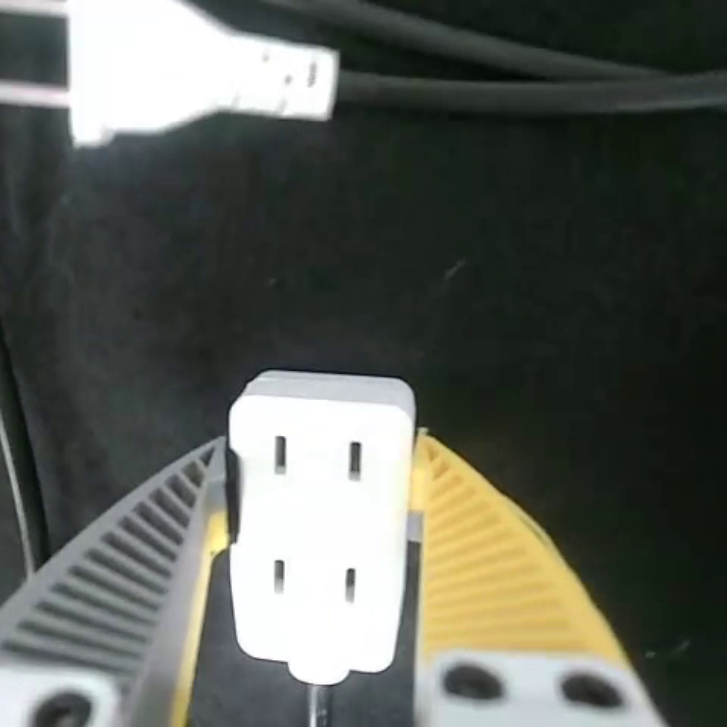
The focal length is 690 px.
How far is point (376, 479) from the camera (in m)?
0.112
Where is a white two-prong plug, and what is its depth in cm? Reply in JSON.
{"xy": [321, 443], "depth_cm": 11.1}
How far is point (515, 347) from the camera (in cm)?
11.8
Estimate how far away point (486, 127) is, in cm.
10.6
